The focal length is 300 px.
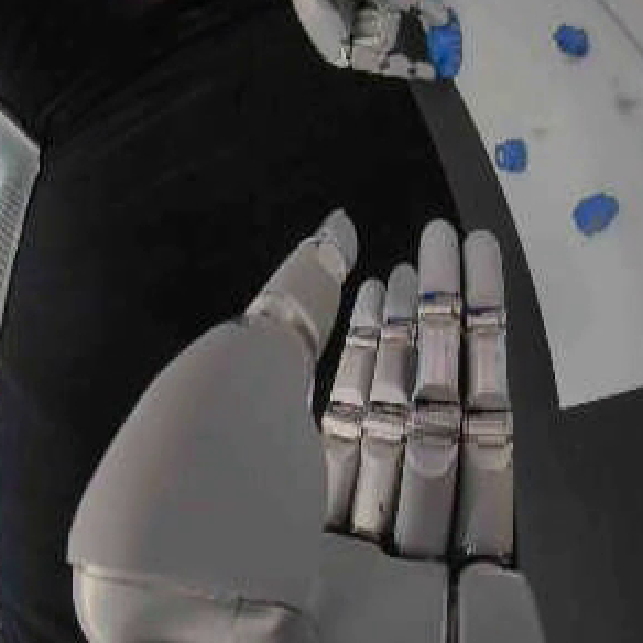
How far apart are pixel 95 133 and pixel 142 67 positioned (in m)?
0.35

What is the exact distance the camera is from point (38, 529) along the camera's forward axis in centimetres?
55.9

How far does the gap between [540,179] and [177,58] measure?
152.5 cm

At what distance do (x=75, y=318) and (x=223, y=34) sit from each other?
3.792 feet

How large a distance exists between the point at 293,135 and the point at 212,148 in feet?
0.88

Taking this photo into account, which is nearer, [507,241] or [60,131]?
[507,241]

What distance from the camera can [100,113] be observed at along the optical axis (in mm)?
1108

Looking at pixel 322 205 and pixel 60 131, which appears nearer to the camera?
pixel 322 205

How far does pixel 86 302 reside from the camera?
30.72 inches

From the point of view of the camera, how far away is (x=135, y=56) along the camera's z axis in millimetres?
1110

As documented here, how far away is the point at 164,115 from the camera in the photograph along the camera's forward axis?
98.8cm

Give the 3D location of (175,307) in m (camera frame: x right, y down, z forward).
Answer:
(-0.388, -0.036, 0.742)

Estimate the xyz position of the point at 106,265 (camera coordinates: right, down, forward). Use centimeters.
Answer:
(-69.1, -16.2, 81.7)

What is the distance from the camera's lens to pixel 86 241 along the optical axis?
86.6 centimetres

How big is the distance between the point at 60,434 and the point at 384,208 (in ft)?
3.46

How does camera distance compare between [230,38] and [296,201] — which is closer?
[296,201]

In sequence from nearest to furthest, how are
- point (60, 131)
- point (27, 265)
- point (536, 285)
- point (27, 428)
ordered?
1. point (536, 285)
2. point (27, 428)
3. point (27, 265)
4. point (60, 131)

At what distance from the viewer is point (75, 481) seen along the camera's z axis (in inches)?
23.92

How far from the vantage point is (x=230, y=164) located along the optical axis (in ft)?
2.80

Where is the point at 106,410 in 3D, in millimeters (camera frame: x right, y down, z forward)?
(-581, 186, 667)

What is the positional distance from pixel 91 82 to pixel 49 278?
0.94 metres

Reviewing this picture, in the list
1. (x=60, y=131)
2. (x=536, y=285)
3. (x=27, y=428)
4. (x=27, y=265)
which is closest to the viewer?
(x=536, y=285)

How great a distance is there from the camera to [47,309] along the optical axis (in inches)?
31.17
